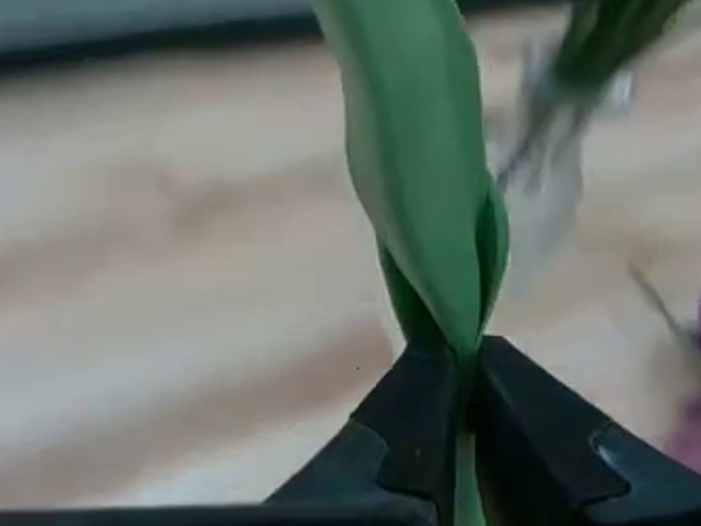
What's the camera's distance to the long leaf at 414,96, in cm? 9.8 cm
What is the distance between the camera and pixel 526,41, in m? 0.509 m
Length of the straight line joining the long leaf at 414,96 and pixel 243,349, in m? 0.245 m
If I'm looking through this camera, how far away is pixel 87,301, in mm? 326 mm
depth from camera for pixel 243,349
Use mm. 327 mm
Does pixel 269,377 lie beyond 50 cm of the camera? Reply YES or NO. NO
